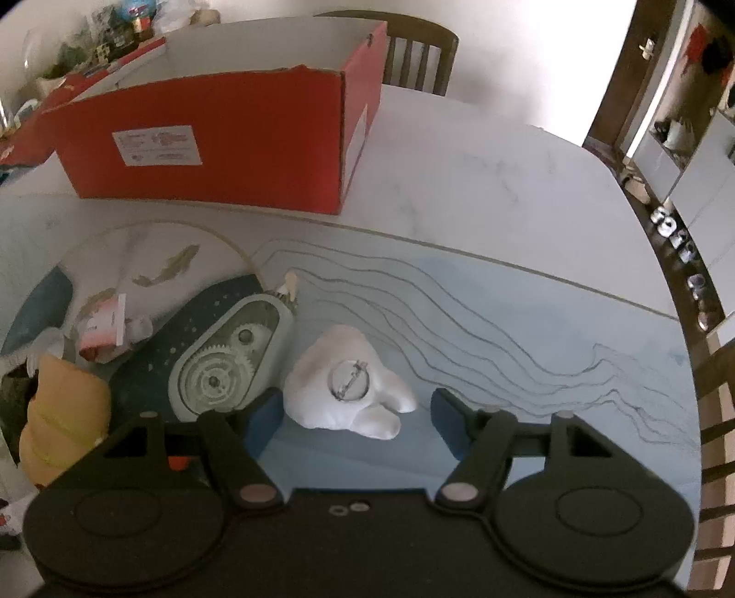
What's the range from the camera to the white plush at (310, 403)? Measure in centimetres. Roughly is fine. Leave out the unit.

14

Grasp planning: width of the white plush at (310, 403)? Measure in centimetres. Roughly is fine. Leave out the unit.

5

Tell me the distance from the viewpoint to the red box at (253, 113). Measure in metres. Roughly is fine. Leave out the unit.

0.17

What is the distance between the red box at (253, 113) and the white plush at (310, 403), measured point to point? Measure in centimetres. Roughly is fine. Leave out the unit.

16

